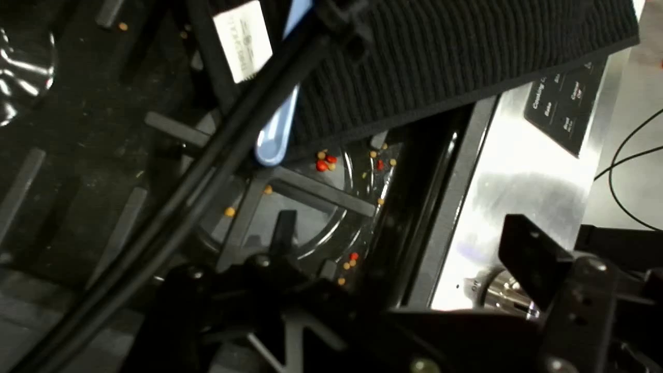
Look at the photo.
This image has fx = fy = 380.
Q: What distance is there between the round grey burner at (316,220) and the spot at pixel (466,96), in centimeters? Reply in plain English.
A: The distance is about 13.1 centimeters.
Q: how far is it the spot at pixel (424,275) to the spot at pixel (491,213)
Give it in centimeters. Reply in plain English.
A: I'd say 8.3 centimeters.
Q: Now determine: the round grey burner at (316,220) or the spot at pixel (640,87), which is farther from the camera? Reply in plain English.
A: The more distant is the spot at pixel (640,87).
Q: What distance separates the spot at pixel (424,275) from the camera, in centimeters? Reply in plain English.
A: It's about 25.2 centimeters away.
Q: Camera distance of the spot at pixel (466,96), in centimeters? Reply in plain English.
A: About 25.1 centimeters.
Q: Is the gap between the camera and the spot at pixel (31,33) smaller than 10 centimeters?
A: no
